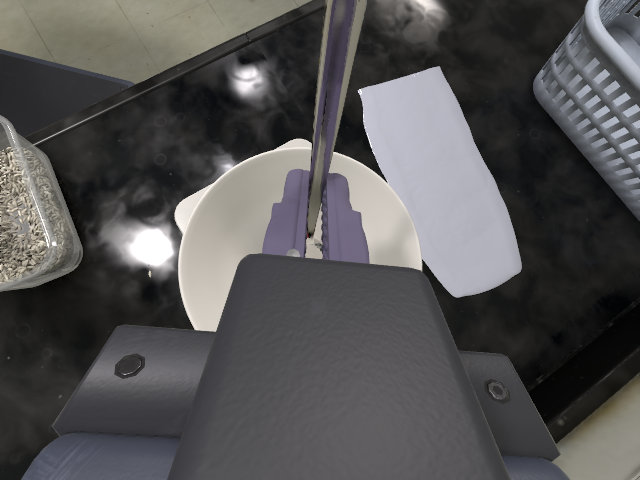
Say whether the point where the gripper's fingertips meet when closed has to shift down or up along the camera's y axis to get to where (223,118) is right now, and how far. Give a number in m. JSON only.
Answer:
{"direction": "up", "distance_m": 0.113}

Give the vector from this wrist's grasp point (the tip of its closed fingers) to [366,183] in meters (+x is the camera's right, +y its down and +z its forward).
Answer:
(0.042, -0.020, 0.104)

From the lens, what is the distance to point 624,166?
364 millimetres

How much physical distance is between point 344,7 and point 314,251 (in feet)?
0.496

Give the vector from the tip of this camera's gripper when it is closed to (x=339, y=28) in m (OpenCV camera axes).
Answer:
(0.008, -0.041, -0.063)

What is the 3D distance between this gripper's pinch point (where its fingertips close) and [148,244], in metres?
0.253

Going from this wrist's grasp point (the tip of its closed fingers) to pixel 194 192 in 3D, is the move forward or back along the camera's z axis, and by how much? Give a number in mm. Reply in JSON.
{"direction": "forward", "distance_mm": 186}

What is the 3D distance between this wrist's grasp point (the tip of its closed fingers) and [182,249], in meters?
0.131

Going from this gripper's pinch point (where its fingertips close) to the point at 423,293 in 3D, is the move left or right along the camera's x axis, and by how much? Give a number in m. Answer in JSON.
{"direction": "right", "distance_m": 0.018}

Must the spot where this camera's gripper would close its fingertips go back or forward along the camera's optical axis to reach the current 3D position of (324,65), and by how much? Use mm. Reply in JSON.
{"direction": "back", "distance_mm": 52}

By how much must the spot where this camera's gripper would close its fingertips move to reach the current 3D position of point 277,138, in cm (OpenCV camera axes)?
(-4.8, -9.0, 20.5)

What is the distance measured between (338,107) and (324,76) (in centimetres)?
1.3

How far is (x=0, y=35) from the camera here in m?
1.139

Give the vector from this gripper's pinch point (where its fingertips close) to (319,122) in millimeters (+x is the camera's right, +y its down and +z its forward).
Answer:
(2, -20, -36)

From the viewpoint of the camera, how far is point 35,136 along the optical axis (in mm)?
346

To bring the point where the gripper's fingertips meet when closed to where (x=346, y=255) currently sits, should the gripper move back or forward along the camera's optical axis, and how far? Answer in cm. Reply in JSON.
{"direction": "back", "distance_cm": 6.1}

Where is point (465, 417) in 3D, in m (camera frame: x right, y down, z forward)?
(0.015, 0.018, 0.033)

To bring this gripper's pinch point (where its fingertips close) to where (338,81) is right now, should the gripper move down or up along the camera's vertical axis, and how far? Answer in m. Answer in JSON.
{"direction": "up", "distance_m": 0.031}

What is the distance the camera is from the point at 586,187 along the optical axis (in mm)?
394
